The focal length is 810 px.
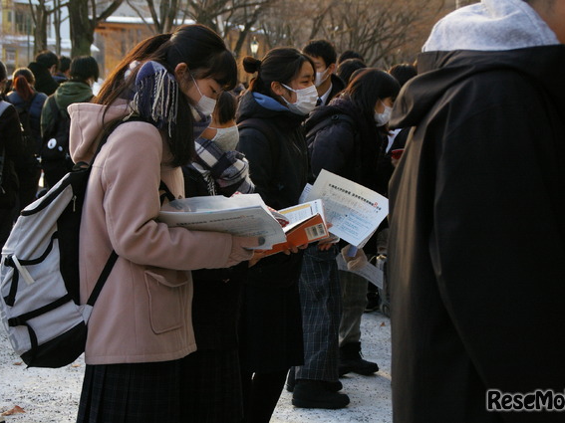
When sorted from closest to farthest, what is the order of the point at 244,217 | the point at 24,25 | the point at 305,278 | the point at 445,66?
the point at 445,66 < the point at 244,217 < the point at 305,278 < the point at 24,25

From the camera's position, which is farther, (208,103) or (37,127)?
(37,127)

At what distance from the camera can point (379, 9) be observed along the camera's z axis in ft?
95.3

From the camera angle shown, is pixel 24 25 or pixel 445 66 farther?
pixel 24 25

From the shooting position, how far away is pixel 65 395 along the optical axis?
4979mm

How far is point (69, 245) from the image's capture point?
8.45 feet

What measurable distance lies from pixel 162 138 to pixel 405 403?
1278 mm

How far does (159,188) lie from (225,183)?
70 cm

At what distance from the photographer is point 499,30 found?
1.75m

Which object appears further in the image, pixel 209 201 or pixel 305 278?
pixel 305 278

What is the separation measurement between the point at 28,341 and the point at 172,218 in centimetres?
60

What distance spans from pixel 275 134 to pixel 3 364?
9.15 ft

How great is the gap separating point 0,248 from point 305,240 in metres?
4.61

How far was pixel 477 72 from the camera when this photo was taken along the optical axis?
1689 mm

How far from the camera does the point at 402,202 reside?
188 cm

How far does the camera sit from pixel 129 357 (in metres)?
2.54

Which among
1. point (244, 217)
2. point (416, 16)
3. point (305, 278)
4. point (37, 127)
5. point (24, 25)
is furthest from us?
point (24, 25)

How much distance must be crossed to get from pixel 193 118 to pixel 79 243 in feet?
1.94

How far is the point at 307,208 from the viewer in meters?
3.40

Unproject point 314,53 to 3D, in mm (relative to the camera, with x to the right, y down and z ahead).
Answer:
(261, -1295, 6634)

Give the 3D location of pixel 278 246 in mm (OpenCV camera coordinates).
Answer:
(-16, 136, 3162)

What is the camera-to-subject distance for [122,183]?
2492 millimetres

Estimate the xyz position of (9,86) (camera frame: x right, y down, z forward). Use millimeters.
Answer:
(-3686, -1695, 10937)
